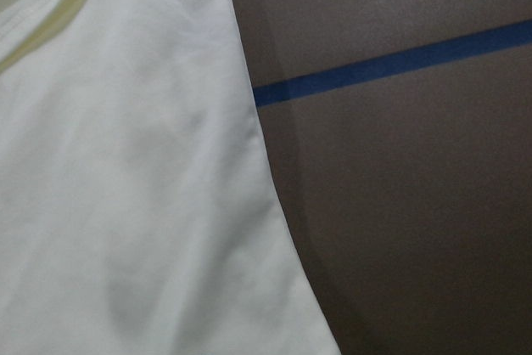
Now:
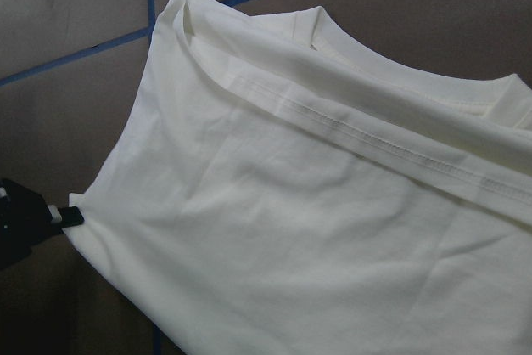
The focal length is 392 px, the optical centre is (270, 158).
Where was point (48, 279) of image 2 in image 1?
out of view
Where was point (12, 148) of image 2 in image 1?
out of view
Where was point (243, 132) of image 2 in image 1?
out of view
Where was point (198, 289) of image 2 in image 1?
out of view
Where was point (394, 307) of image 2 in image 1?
out of view
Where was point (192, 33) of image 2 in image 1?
out of view
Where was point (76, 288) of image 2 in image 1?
out of view
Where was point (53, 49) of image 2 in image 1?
out of view
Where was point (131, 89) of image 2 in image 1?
out of view
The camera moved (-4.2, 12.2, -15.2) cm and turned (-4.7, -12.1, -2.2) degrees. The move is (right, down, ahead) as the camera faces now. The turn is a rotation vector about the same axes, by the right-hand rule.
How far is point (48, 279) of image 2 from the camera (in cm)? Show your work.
Match in image 1: out of view, so can't triangulate
Depth ≈ 47.2 cm
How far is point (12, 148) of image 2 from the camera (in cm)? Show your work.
Match in image 1: out of view, so can't triangulate
Depth ≈ 52.9 cm
